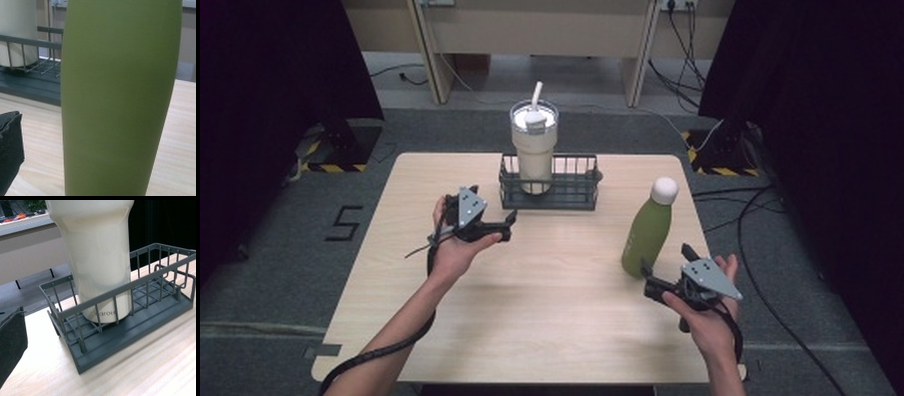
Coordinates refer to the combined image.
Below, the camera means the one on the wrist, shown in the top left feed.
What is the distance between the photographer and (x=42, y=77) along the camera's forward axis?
0.399 meters

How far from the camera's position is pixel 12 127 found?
8.4 cm

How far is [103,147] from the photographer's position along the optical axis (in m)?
0.134

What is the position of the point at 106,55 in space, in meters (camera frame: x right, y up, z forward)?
(0.004, 0.020, 0.108)

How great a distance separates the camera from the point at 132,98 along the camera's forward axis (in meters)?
0.117

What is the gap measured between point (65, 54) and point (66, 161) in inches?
3.18

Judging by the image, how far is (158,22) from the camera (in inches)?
4.01

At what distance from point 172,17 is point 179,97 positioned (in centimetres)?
34.2

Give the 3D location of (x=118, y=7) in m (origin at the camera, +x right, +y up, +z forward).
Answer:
(0.009, 0.040, 0.099)

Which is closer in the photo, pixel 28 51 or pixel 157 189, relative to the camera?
pixel 157 189

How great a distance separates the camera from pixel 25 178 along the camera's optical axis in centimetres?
23.4

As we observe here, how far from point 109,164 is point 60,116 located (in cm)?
21.2

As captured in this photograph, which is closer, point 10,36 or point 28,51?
point 10,36

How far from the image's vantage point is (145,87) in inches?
4.52

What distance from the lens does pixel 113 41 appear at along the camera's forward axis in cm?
10.4

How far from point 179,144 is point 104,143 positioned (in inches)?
7.96

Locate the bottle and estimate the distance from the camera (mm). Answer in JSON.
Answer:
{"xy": [117, 94], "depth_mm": 116}

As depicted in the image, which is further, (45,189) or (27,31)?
(27,31)
